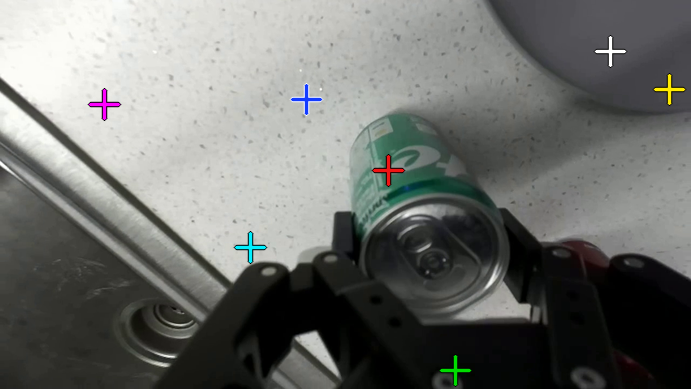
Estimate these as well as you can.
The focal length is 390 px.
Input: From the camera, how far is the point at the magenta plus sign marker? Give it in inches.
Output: 8.7 inches
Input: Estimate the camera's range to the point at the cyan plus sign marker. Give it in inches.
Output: 10.6 inches
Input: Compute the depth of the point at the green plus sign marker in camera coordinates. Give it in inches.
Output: 2.8 inches
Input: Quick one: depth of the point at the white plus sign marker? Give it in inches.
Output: 8.1 inches
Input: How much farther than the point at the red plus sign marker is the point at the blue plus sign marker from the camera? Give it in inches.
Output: 2.5 inches
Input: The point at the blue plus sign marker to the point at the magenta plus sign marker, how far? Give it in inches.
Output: 4.5 inches
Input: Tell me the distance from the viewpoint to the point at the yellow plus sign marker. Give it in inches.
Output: 8.4 inches
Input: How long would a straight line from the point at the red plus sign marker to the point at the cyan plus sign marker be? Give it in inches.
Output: 5.7 inches
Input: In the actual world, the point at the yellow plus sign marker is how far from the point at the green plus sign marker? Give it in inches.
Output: 8.9 inches
